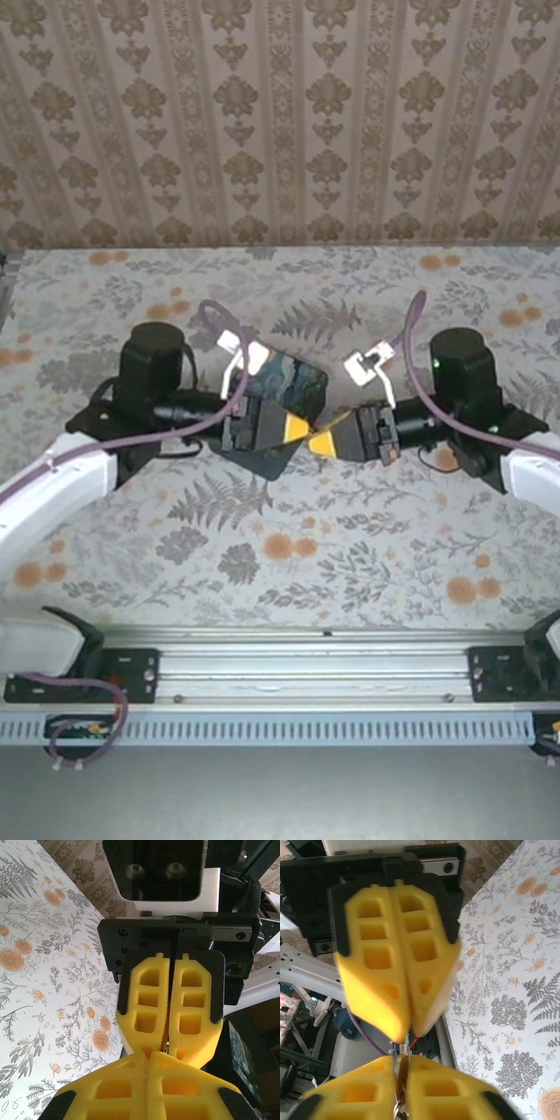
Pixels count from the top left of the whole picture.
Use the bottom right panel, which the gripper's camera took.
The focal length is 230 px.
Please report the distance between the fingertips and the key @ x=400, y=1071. approximately 1.6 centimeters
